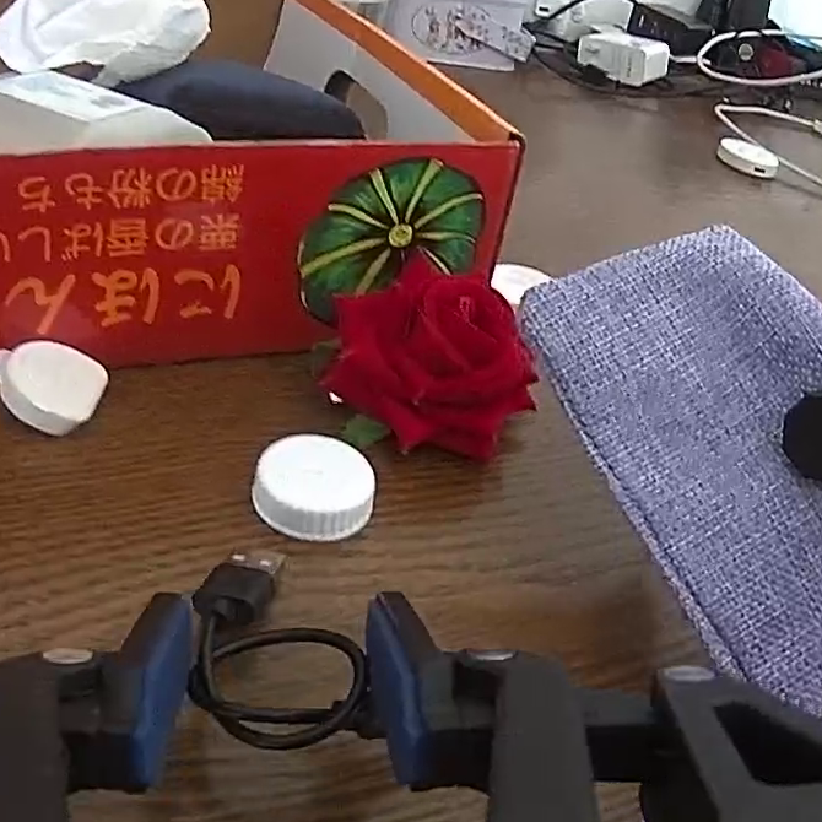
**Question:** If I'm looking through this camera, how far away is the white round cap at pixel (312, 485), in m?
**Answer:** 0.223

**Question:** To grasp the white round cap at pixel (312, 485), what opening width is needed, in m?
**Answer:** 0.029

